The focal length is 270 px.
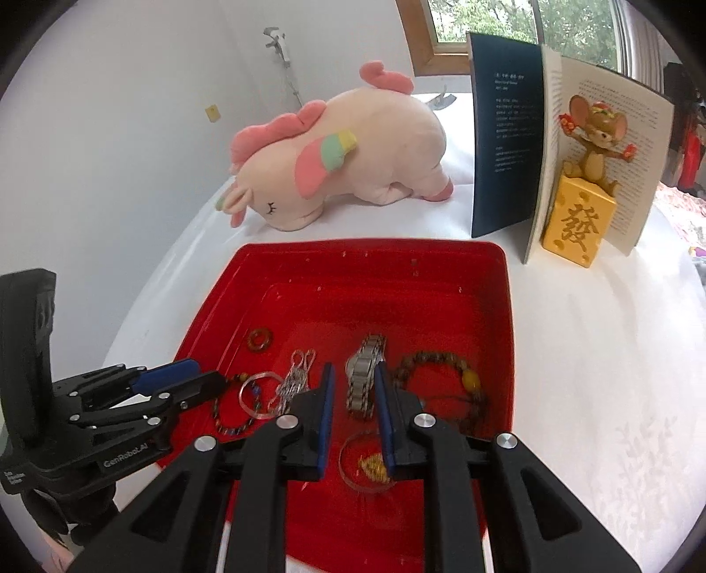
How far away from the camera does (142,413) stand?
9.8 cm

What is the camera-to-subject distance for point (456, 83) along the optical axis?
3.684 feet

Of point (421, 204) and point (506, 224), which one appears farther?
point (421, 204)

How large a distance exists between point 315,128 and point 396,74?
4.84 inches

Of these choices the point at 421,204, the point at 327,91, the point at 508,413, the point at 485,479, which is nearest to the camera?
the point at 485,479

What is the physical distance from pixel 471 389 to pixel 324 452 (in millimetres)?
145

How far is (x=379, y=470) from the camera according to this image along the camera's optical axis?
0.540 ft

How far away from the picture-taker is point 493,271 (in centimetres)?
18.2

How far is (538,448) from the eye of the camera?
139 mm

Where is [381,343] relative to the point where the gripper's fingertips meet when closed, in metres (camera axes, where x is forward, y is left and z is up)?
(0.090, -0.023, 0.001)

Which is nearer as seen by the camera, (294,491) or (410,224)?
(294,491)

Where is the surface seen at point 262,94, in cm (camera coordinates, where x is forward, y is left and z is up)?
(128.0, 56.8, 130.3)

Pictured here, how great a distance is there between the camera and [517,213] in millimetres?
259

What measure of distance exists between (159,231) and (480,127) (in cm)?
124.4

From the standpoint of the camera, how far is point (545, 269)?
8.88 inches

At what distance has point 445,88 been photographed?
1.18m

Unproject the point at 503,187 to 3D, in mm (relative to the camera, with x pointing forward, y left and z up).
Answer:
(225, -153, 114)

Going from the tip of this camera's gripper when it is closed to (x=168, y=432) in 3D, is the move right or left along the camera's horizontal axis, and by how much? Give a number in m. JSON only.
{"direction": "left", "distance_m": 0.095}

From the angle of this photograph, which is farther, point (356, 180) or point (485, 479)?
point (356, 180)

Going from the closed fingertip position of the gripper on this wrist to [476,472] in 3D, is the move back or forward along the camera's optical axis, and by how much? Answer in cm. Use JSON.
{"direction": "back", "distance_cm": 6.5}

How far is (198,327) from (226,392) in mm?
72

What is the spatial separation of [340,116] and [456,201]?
0.18m

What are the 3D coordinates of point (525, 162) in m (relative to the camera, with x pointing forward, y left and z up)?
(0.208, -0.177, 0.140)

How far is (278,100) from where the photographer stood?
1315 mm

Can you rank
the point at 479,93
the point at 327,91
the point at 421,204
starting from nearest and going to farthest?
the point at 479,93
the point at 421,204
the point at 327,91

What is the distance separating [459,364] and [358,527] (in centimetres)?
14.5

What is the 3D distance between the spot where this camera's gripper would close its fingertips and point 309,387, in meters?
0.11
